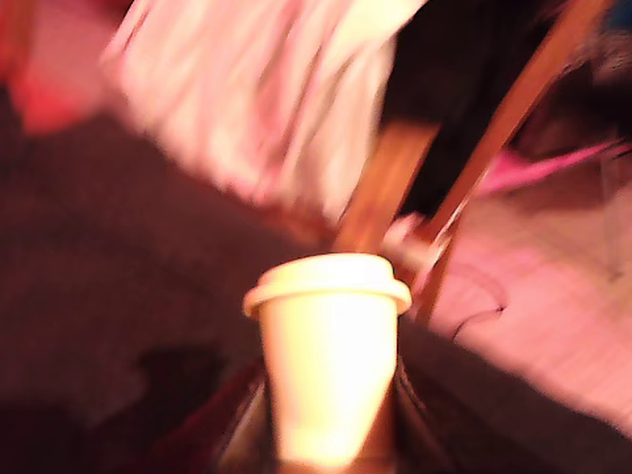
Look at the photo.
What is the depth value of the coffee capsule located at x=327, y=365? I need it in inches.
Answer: Around 4.2in
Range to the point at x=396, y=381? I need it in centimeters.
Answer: Around 11.1cm
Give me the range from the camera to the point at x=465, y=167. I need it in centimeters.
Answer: Around 50.9cm
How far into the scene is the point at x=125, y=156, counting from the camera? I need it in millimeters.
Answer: Around 367mm
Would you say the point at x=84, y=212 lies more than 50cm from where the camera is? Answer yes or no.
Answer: No
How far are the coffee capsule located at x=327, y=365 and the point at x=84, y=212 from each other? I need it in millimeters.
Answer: Around 258mm
